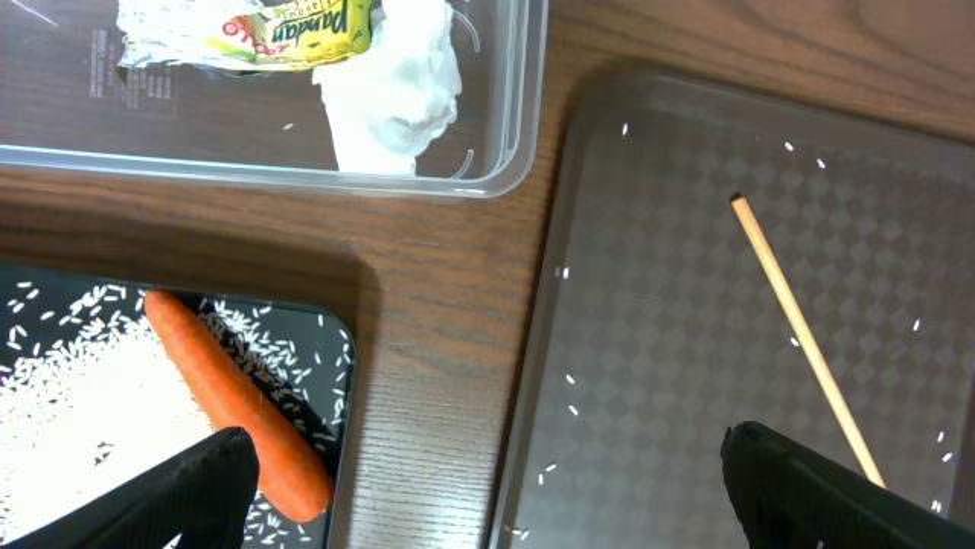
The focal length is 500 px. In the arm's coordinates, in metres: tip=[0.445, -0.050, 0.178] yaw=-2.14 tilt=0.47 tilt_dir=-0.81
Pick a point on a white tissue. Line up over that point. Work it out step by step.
White tissue: at (390, 90)
Where the gripper would land: (450, 334)
Offset right in the image ~ -0.032 m
Offset up in the image ~ 0.126 m
Image right, in the arm's axes = (cos(yaw), sin(yaw)) = (cos(-2.14), sin(-2.14)) = (-0.539, -0.842)
Image up, in the arm's axes = (-sin(yaw), cos(yaw)) = (0.842, -0.539)
Move = offset right * image right + offset up * image up = -0.032 * (-0.539, -0.842) + 0.126 * (0.842, -0.539) = (0.123, -0.041) m
New position = tip + move = (0.445, -0.050) + (0.123, -0.041) = (0.568, -0.091) m
Distance to move = sqrt(0.123**2 + (-0.041)**2) = 0.130 m
Lined up before the move (within 0.02 m)? 0.130 >= 0.02, so no
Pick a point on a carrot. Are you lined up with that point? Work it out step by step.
Carrot: at (296, 482)
Where the gripper would land: (450, 334)
Offset right in the image ~ -0.078 m
Offset up in the image ~ -0.070 m
Image right, in the arm's axes = (cos(yaw), sin(yaw)) = (cos(-2.14), sin(-2.14)) = (-0.539, -0.842)
Image up, in the arm's axes = (-sin(yaw), cos(yaw)) = (0.842, -0.539)
Move = offset right * image right + offset up * image up = -0.078 * (-0.539, -0.842) + (-0.070) * (0.842, -0.539) = (-0.017, 0.103) m
New position = tip + move = (0.445, -0.050) + (-0.017, 0.103) = (0.428, 0.053) m
Distance to move = sqrt((-0.017)**2 + 0.103**2) = 0.104 m
Lined up (within 0.02 m)? 0.104 >= 0.02, so no
